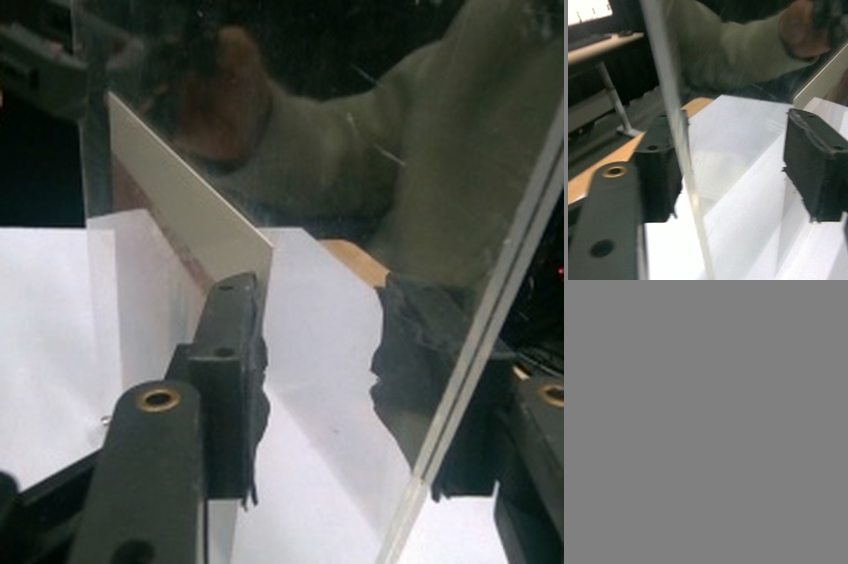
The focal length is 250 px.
foreground pick, pixel x=595, y=47 vs pixel x=821, y=155: pixel x=821, y=155
nearer to lens (pixel x=794, y=176 / pixel x=629, y=210): pixel x=629, y=210
lens-to-pixel x=847, y=204 distance: 7.9 cm
pixel x=626, y=82 to pixel x=595, y=47 straight line: 93.9 cm
pixel x=816, y=122 or pixel x=626, y=82 nearer camera: pixel x=816, y=122
